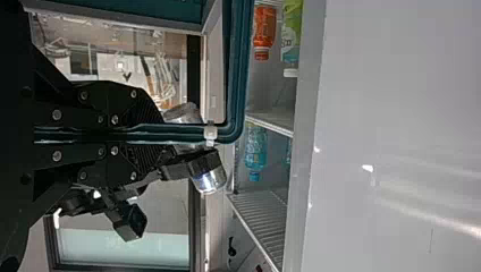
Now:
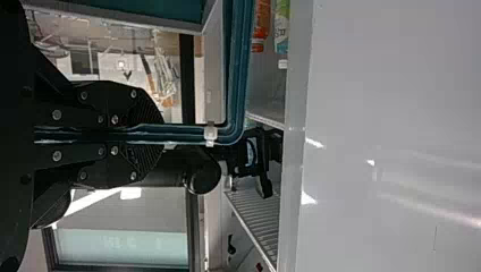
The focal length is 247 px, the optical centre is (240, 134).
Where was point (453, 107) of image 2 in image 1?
[449, 118]
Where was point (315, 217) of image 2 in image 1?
[320, 218]
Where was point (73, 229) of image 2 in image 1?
[74, 229]
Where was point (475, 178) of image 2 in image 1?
[469, 185]
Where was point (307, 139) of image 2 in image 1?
[315, 146]
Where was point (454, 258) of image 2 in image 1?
[448, 261]
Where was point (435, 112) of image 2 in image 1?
[432, 123]
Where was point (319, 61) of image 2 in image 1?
[327, 75]
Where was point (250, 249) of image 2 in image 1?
[250, 252]
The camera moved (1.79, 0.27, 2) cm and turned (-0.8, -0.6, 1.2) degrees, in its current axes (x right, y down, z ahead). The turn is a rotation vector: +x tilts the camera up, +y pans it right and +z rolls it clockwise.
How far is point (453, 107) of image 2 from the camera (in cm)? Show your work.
Same point in image 1: (449, 118)
Lens distortion: small
Corrected for the turn = (449, 118) rotated by (0.8, 0.6, -1.2) degrees = (453, 110)
Disparity in y = 110 − 107 = 3 px, too small to triangulate
Depth ≈ 31.1 cm
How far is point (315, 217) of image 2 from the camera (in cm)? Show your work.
Same point in image 1: (320, 218)
Lens distortion: small
Corrected for the turn = (320, 218) rotated by (0.8, 0.6, -1.2) degrees = (324, 213)
Disparity in x = 324 − 315 = 9 px, too small to triangulate
Depth ≈ 29.0 cm
